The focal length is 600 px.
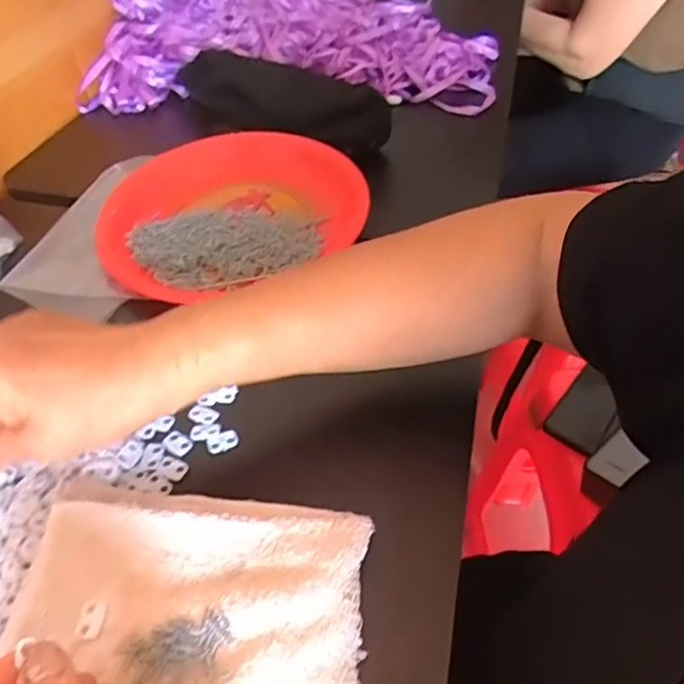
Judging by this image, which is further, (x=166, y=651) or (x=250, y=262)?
(x=250, y=262)

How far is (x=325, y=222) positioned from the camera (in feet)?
1.726

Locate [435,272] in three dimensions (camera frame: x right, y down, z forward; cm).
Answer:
(5.2, -3.9, 33.4)

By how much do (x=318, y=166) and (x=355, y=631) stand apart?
41.0 centimetres

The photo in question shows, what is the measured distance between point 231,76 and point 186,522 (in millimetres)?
501

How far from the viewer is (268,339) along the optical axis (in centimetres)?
31.6

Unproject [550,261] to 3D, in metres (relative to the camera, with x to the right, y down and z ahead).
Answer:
(0.117, -0.045, 0.337)

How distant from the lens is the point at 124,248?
1.666 ft

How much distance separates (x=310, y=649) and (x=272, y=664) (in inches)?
0.71

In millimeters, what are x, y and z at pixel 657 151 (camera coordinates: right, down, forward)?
(584, -354, 1116)

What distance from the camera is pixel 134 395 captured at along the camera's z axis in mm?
292

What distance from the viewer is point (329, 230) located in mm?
516

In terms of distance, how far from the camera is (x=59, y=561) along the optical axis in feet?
1.035

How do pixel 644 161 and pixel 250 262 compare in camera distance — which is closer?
pixel 250 262

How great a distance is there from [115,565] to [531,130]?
3.229 feet

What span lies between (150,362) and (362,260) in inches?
5.02

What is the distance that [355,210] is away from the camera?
515 mm

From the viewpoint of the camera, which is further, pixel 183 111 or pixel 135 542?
pixel 183 111

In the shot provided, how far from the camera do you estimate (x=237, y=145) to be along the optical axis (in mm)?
575

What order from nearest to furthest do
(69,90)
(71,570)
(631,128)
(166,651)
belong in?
(166,651) < (71,570) < (69,90) < (631,128)

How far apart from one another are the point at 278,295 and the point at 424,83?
1.687 ft

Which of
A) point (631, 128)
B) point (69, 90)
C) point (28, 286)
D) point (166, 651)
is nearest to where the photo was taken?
point (166, 651)

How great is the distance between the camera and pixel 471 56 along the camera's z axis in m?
0.735
